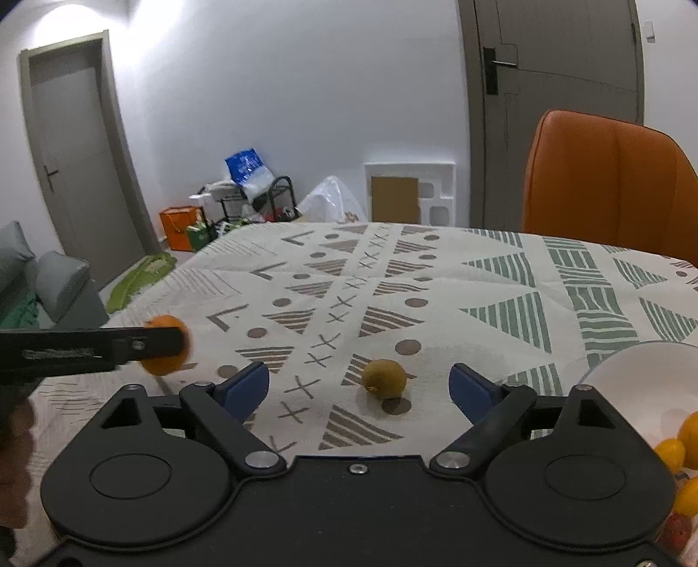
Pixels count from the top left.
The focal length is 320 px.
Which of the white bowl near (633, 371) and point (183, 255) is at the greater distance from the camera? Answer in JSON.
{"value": "point (183, 255)"}
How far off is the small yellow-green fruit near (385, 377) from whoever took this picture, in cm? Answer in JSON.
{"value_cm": 19.4}
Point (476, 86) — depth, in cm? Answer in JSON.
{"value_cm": 119.6}
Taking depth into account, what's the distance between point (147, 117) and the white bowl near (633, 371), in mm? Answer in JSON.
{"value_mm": 2816}
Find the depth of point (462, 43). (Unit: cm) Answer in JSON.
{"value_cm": 109.8}
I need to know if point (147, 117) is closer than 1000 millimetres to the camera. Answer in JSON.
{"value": false}
